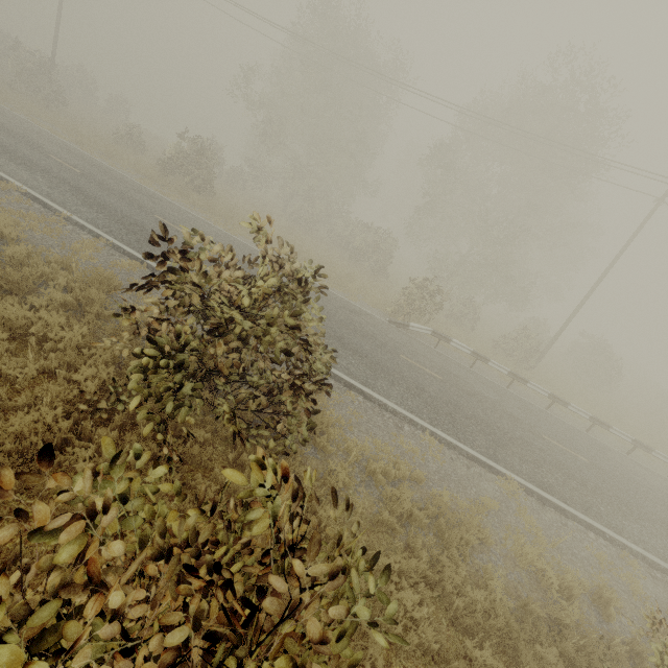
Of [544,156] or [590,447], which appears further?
[544,156]

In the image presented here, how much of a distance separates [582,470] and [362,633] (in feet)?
33.8

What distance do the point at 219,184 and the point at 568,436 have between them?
101 feet

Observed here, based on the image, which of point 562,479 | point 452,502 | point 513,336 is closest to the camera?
point 452,502

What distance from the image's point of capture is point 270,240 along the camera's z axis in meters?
4.73

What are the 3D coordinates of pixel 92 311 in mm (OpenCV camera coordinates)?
(-5019, -466, 6938)

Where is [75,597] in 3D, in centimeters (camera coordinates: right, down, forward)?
(-105, 107, 136)

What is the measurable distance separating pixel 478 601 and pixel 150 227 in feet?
47.4

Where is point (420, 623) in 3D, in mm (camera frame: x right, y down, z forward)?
(1196, 4024, 4641)

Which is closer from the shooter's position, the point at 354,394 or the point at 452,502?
the point at 452,502

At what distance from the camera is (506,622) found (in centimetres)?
525

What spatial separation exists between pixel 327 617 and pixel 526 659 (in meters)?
5.20

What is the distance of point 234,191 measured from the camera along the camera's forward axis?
28.8 metres

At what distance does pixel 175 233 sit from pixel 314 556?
1421cm

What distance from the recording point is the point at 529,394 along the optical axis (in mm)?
17109

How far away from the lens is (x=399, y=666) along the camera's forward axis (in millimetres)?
4332

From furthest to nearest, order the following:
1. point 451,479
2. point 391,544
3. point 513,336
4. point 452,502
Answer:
point 513,336, point 451,479, point 452,502, point 391,544

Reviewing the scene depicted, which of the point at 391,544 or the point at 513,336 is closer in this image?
the point at 391,544

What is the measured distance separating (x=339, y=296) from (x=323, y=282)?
82.3 inches

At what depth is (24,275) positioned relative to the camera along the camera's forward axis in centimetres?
739

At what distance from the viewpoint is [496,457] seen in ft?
30.9

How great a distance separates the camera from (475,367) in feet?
55.1

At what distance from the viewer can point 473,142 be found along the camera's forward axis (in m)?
25.0
